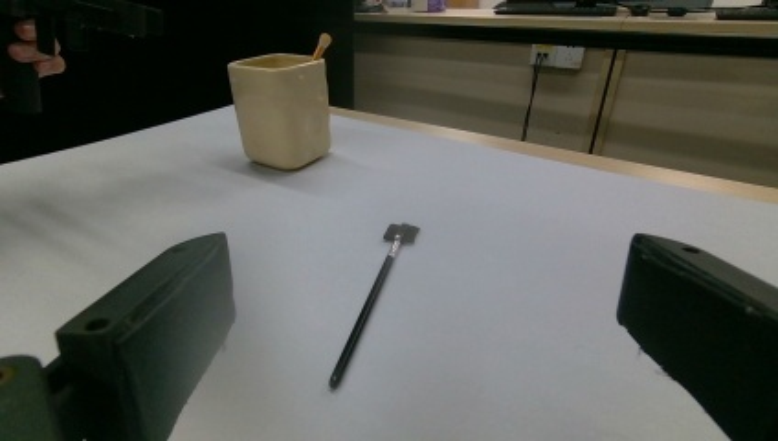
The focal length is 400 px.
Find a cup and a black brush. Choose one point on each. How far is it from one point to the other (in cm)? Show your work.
Cup: pixel (279, 111), depth ≈ 40.3 cm
Black brush: pixel (369, 304), depth ≈ 25.4 cm
Gap across the image ≈ 19.0 cm
Depth gap = 40.3 - 25.4 = 14.9 cm
Distance = √(gap across the image² + depth gap²) = √(19.0² + 14.9²) = 24.1 cm
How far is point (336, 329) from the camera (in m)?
0.24
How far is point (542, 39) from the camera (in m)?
1.05
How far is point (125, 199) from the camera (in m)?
0.39
